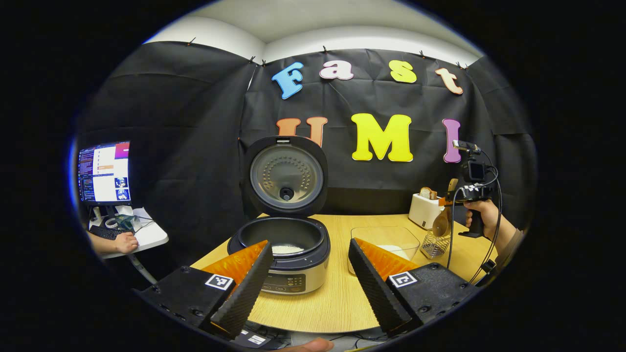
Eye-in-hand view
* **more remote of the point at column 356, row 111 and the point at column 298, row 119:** the point at column 298, row 119
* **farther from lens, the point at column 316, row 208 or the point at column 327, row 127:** the point at column 327, row 127
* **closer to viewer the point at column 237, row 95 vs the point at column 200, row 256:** the point at column 200, row 256
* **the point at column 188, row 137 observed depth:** 65 centimeters
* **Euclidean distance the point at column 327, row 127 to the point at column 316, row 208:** 58 centimeters
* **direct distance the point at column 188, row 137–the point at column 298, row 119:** 67 centimeters
